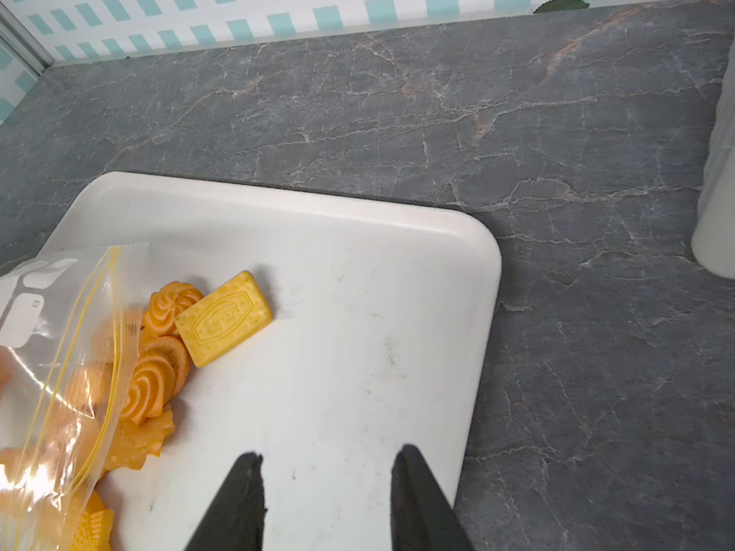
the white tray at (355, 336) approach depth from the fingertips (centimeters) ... 13.8
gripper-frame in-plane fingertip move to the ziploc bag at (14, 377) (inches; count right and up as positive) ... -6.7, -3.0
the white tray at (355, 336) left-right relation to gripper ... right
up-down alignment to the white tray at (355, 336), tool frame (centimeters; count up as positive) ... -6.8
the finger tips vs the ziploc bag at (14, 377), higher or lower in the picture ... lower
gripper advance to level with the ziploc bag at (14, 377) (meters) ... 0.114
